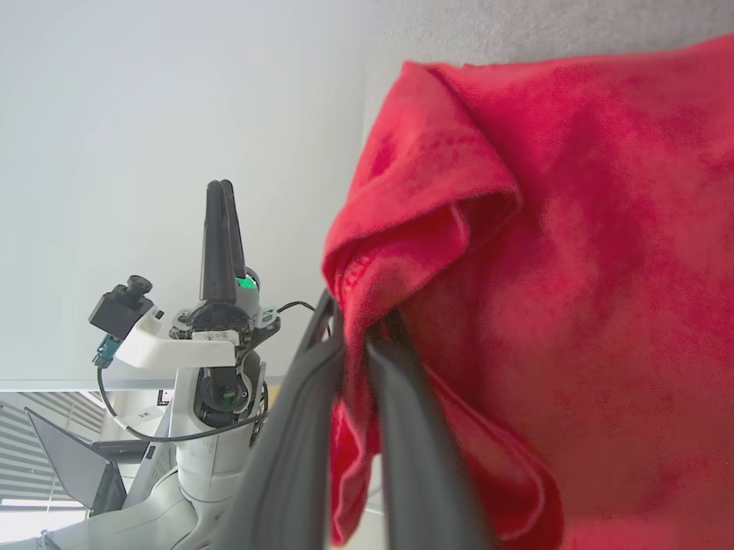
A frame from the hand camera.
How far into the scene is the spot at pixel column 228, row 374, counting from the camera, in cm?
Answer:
28 cm.
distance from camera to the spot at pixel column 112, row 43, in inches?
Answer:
21 in.
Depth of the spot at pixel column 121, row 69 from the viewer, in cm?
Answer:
53 cm.
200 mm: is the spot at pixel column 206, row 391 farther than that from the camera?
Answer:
Yes.
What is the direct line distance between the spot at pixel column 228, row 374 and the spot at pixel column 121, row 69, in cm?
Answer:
53 cm.
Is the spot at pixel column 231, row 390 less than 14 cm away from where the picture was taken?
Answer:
No.
